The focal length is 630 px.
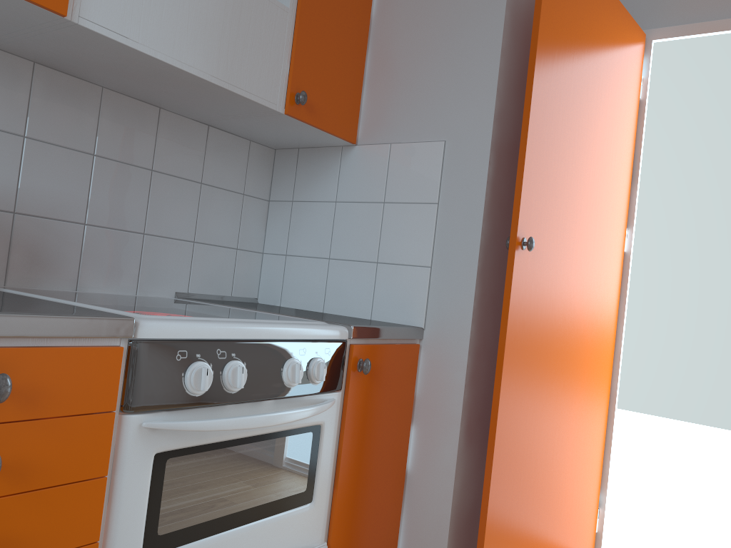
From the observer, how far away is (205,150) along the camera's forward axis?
1992mm

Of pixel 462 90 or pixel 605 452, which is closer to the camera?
pixel 462 90

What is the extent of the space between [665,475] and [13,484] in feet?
31.0

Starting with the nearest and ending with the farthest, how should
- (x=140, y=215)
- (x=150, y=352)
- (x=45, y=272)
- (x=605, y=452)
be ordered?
(x=150, y=352) < (x=45, y=272) < (x=140, y=215) < (x=605, y=452)

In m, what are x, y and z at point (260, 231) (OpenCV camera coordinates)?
(-0.30, -0.12, 2.22)

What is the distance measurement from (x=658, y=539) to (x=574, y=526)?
188 inches

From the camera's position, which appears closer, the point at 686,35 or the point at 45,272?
the point at 45,272

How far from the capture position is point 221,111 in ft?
5.94

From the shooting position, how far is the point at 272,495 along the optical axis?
1.35m

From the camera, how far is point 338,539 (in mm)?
1560

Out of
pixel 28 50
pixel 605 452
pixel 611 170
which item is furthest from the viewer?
pixel 605 452

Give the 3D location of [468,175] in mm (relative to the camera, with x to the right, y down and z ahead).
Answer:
(347, -259, 1799)

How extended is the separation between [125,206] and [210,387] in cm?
81

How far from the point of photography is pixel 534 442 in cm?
185

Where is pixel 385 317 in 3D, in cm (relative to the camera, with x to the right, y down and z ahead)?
(12, 15, 191)

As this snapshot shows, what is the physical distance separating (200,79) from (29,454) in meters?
0.96

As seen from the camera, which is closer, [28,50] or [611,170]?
[28,50]

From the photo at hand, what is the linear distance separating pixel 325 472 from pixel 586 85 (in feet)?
4.61

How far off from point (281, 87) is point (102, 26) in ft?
1.80

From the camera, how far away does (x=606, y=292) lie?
2.23m

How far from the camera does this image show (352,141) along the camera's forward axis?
2008 millimetres

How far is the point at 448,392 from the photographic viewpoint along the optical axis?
177cm

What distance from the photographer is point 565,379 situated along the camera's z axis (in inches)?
78.6
